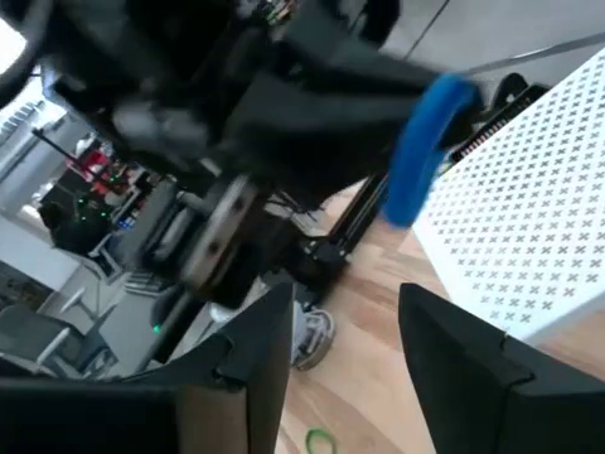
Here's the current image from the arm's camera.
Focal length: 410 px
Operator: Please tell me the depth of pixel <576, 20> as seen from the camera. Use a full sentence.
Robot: The image puts pixel <576, 20> at a depth of 2.18 meters.
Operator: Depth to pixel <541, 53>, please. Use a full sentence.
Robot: From the lens, pixel <541, 53> is about 2.25 meters away.
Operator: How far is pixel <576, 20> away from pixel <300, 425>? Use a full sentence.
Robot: Measured point to point, pixel <576, 20> and pixel <300, 425> are 2.61 meters apart.
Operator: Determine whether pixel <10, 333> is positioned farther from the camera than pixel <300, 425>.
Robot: Yep
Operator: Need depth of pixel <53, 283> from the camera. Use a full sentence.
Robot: Pixel <53, 283> is at a depth of 4.54 meters.
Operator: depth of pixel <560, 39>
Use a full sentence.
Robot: The distance from the camera to pixel <560, 39> comes out to 2.19 meters.
